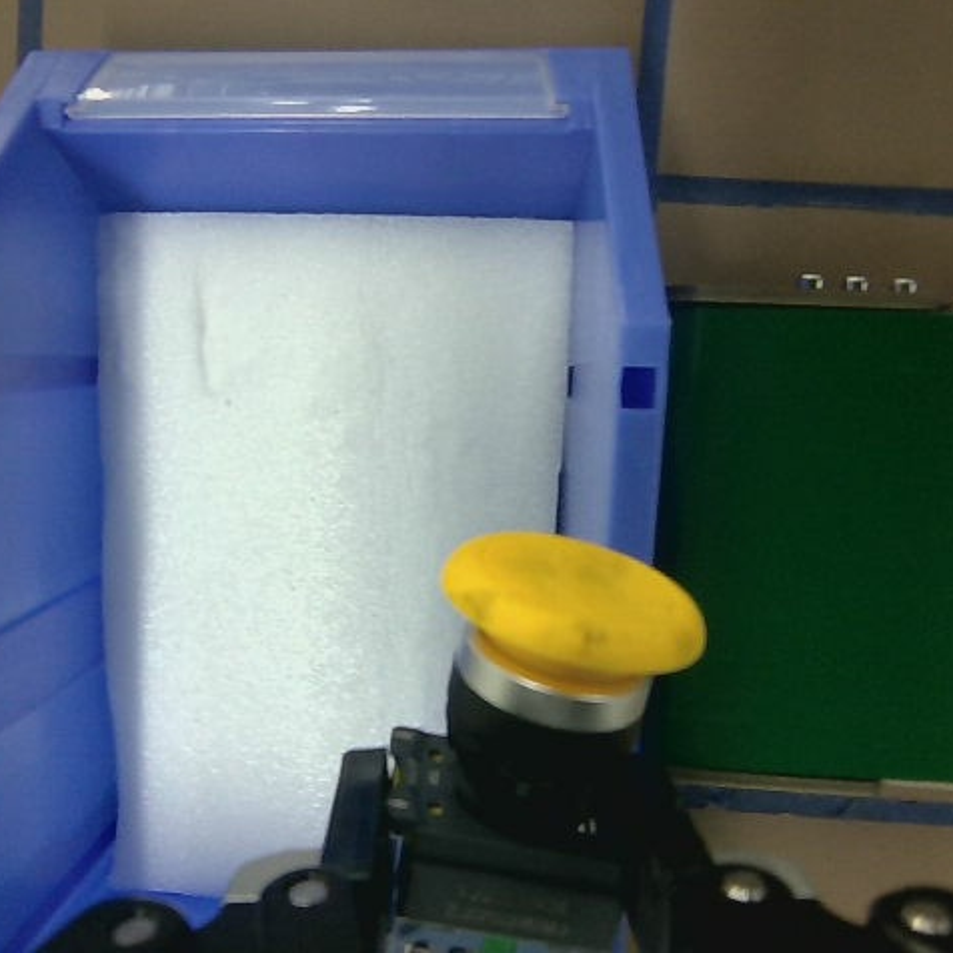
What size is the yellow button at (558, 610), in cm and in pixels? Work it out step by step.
True size ~ 3.9 cm
Opposite edges: (443, 572), (698, 657)
Apparent size = sqrt((698 - 443)**2 + (657 - 572)**2) = 269 px
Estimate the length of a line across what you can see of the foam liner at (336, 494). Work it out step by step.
True size ~ 20.3 cm
Opposite edges: (336, 217), (336, 767)
Apparent size = 767 - 217 = 550 px
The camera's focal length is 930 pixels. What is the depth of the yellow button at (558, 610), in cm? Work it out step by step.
Depth = focal length * true size / apparent size = 930 * 3.9 / 269 = 13.5 cm
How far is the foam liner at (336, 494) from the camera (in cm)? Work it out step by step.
Depth = focal length * true size / apparent size = 930 * 20.3 / 550 = 34.3 cm
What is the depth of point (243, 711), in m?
0.35
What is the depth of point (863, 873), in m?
0.38
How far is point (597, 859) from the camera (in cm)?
12.9
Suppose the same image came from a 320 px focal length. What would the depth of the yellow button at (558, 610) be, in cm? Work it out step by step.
Depth = focal length * true size / apparent size = 320 * 3.9 / 269 = 4.6 cm
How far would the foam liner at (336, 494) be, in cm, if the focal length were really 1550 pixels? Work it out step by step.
Depth = focal length * true size / apparent size = 1550 * 20.3 / 550 = 57.2 cm
